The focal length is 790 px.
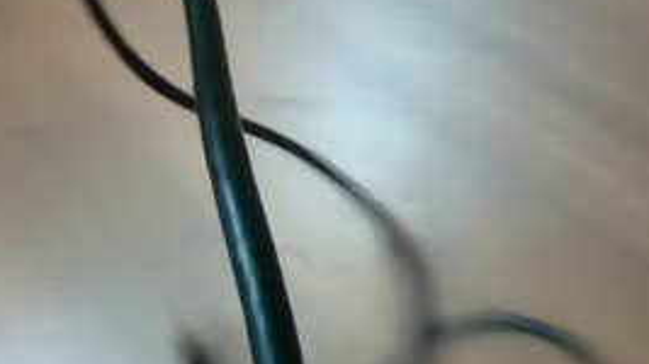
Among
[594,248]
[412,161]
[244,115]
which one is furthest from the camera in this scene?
[244,115]

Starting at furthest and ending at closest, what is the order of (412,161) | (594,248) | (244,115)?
(244,115), (412,161), (594,248)

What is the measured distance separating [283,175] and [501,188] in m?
0.111

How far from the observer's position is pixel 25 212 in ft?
1.533

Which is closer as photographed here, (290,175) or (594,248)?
(594,248)

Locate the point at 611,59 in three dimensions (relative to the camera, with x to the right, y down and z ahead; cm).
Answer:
(13.0, -5.6, 36.2)

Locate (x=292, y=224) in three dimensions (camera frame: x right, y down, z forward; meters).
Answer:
(-0.016, 0.021, 0.398)

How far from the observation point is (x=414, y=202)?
1.239ft

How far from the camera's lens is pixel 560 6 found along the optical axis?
1.240 feet

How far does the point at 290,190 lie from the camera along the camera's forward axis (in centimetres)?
40.4

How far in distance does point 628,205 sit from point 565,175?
0.029 metres

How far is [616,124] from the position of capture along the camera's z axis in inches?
13.90

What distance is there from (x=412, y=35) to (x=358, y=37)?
2.9cm

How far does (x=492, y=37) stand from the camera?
386mm

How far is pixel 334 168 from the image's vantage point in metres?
0.398

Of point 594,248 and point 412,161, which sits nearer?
point 594,248

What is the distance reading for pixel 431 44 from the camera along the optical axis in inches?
15.65

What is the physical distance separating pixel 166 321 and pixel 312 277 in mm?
84

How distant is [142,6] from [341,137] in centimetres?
16.6

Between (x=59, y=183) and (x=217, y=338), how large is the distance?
14.6 cm

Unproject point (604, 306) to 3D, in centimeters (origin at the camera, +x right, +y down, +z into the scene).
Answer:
(11.6, 5.2, 33.4)

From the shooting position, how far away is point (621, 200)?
343 millimetres

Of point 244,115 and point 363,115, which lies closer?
point 363,115
